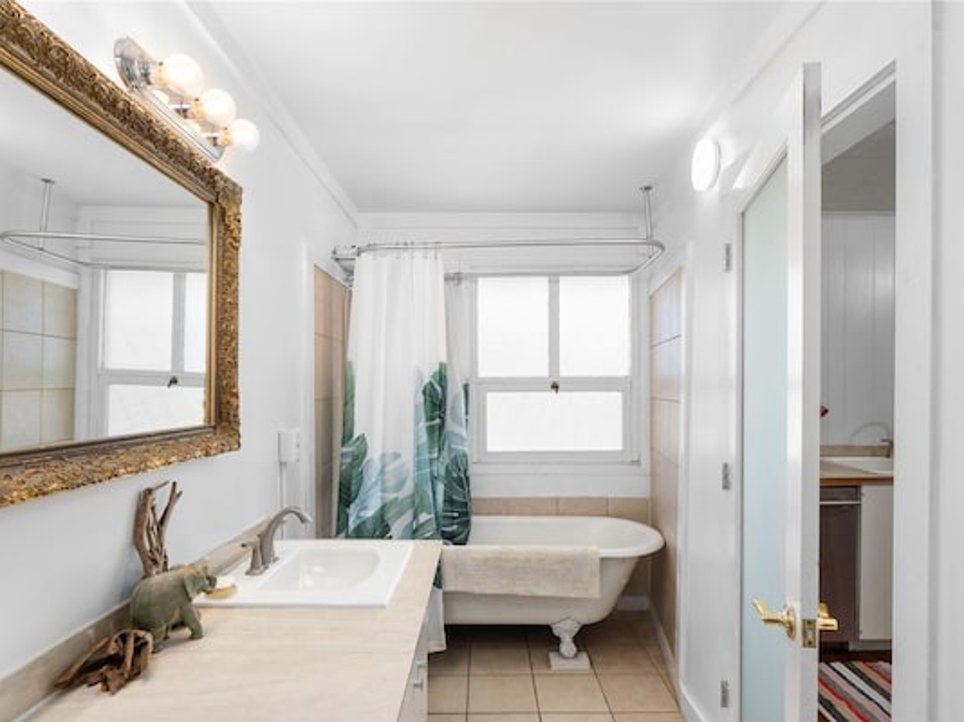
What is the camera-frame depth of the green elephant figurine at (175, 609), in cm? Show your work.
Edge pixels: (156, 574), (156, 651)
True size parallel to the image plane ≈ 16.5 cm
Size in the image = 651 − 574 = 77 px
Focal length ≈ 540 px
Distance = focal length × true size ÷ size in the image = 540 × 16.5 ÷ 77 = 115.7 cm
